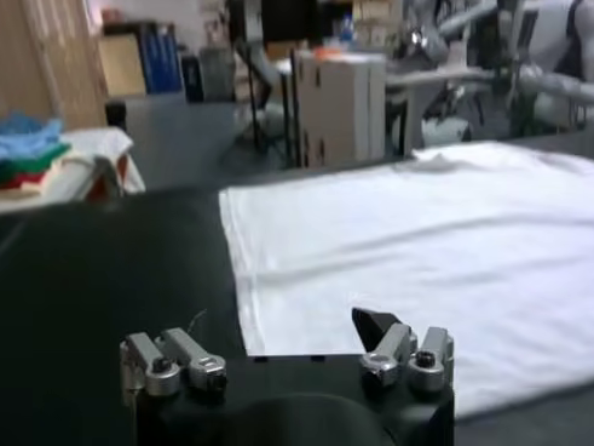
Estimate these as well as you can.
Give me the range from the camera to the spot at pixel column 159, row 34. I need it in inches. -> ~253.5 in
Looking at this photo, is the spot at pixel column 514, row 371 or the spot at pixel column 344, row 257 farther from where the picture was taken? -> the spot at pixel column 344, row 257
Work out which of the spot at pixel column 189, row 280 and the spot at pixel column 232, row 154 is closer to the camera. -> the spot at pixel column 189, row 280
Depth estimate for the spot at pixel column 286, row 178, please. I need it in inches. -> ~25.0 in
Give me the depth of the spot at pixel column 254, row 99. I need it in inches. -> ~136.9 in
need distance the spot at pixel column 189, row 280 to the spot at pixel column 286, row 178
I need it in inches. -> ~11.0 in
How far is it from the spot at pixel column 232, row 154 over to the spot at pixel column 254, row 99 (inches)? -> ~20.2 in
What's the 3D distance the spot at pixel column 344, row 257 to the spot at pixel column 159, row 34 (inches)? -> ~283.2 in
